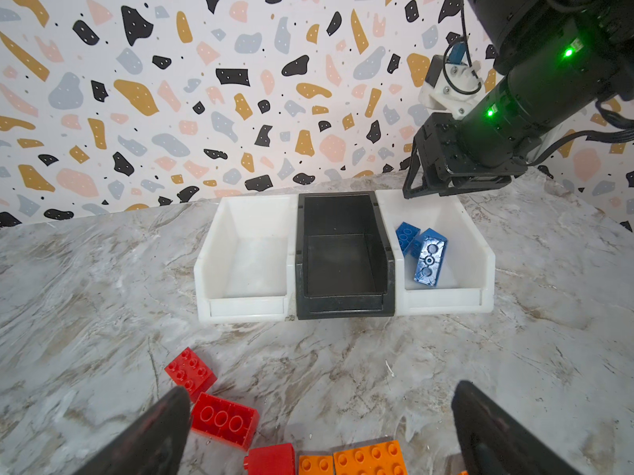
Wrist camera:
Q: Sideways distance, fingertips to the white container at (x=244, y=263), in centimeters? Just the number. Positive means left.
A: +11.7
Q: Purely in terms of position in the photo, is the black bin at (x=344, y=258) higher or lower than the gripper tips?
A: higher
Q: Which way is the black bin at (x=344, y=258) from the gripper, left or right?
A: right
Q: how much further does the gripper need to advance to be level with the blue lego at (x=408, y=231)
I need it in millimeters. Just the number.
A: 339
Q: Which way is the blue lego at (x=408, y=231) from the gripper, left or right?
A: right
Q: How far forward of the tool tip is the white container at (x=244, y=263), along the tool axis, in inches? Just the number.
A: 12.4
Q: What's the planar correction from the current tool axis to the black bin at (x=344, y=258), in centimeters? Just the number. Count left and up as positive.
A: -4.4, -11.4
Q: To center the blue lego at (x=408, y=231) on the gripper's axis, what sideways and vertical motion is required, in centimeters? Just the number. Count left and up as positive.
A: -15.0, -8.2
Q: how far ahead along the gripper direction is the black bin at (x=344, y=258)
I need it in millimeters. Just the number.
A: 315
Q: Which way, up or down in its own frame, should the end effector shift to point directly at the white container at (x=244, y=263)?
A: down
